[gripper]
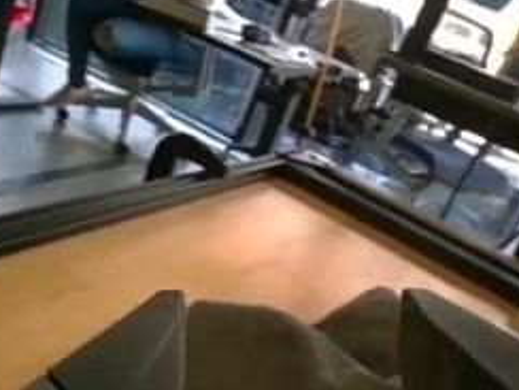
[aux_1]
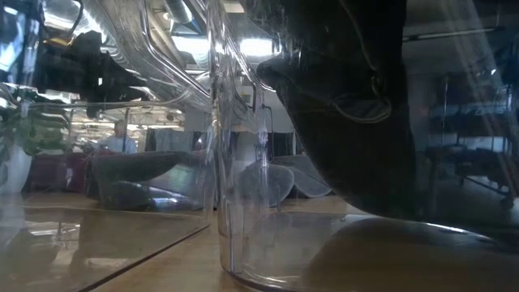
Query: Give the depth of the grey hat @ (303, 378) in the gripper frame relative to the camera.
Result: That's 38.6 cm.
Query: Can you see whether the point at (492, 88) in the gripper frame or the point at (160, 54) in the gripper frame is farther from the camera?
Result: It's the point at (160, 54) in the gripper frame.
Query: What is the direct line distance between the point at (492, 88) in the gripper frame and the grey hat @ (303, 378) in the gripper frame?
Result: Estimated: 100.0 cm.
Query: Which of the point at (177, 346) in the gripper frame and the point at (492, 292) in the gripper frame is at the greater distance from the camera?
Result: The point at (492, 292) in the gripper frame.
